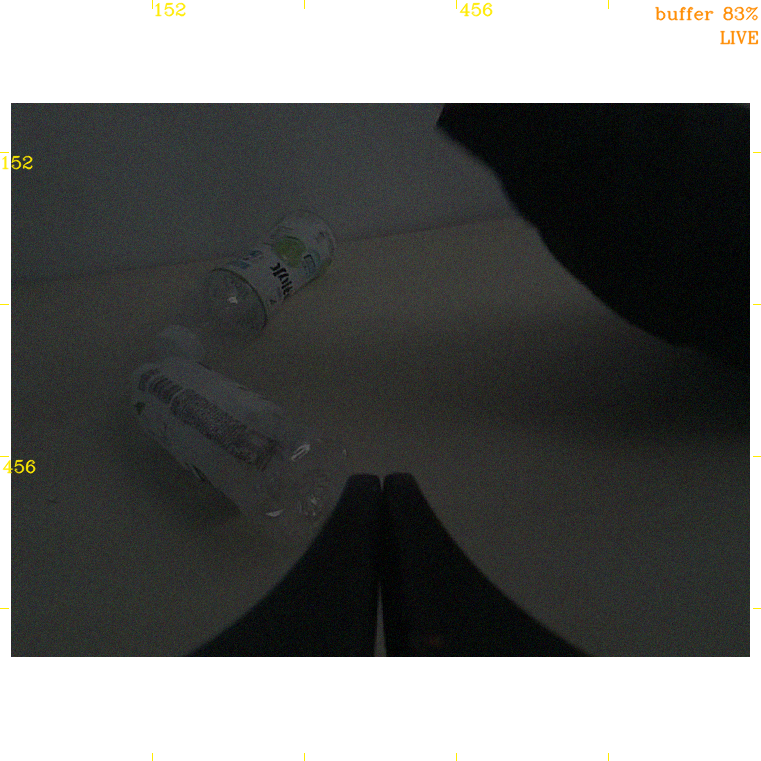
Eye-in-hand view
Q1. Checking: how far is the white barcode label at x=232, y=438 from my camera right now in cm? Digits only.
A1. 31.5

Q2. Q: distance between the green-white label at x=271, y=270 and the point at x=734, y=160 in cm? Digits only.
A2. 37.0

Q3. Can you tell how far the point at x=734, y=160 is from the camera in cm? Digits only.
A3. 26.2

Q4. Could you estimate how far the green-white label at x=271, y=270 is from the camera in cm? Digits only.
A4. 52.4

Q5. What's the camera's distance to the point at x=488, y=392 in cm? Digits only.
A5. 41.2

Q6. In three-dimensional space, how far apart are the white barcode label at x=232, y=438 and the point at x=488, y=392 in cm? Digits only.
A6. 18.8

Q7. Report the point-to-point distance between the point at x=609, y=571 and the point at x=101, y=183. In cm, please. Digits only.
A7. 66.0

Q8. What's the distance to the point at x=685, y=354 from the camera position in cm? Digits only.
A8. 40.9

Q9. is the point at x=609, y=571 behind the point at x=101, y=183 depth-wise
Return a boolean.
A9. False

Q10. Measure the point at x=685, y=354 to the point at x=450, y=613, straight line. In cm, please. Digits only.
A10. 40.0

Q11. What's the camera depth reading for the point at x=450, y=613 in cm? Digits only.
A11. 6.9

